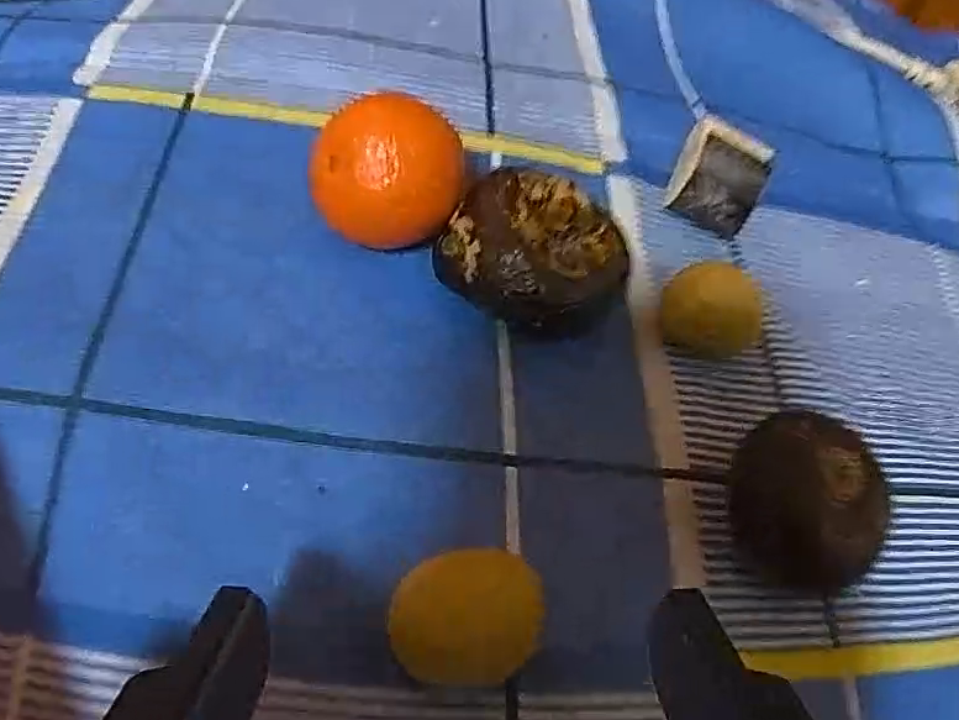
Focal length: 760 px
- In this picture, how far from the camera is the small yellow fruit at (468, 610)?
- 0.124m
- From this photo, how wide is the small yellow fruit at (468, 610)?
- 0.027m
